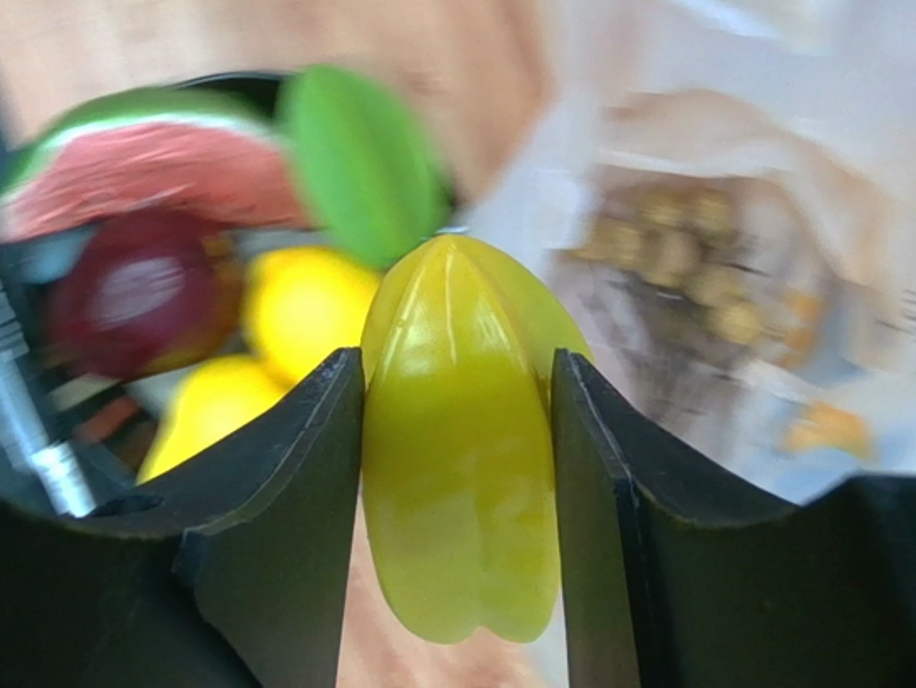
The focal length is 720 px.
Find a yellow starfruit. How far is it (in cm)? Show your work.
Location: (464, 470)
Edges: (438, 641), (487, 245)
Size in pixels = √((487 - 438)² + (641 - 245)²) = 399 px
Real size ≈ 8.1 cm
Depth = focal length · real size / size in pixels = 720 · 8.1 / 399 = 14.6 cm
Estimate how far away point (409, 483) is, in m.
0.134
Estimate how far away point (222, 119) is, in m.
0.309
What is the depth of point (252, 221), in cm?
35.6
